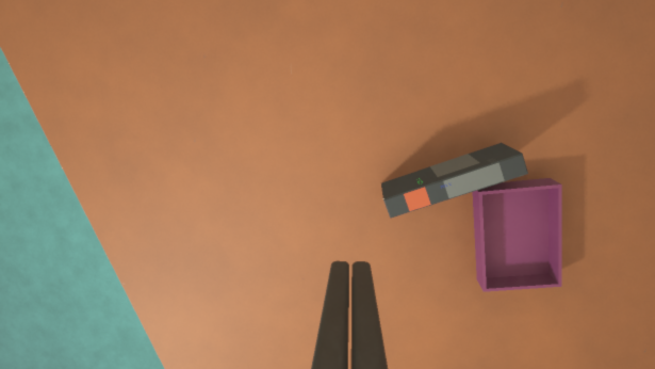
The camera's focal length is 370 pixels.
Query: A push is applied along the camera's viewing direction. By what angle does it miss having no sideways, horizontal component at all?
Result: 18 degrees
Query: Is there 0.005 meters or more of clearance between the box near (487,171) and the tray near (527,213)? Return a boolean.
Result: true
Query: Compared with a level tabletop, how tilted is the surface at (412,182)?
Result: 90 degrees
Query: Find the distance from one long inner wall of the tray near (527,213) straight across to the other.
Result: 0.047 meters
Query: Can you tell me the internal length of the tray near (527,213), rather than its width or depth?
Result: 0.068 meters
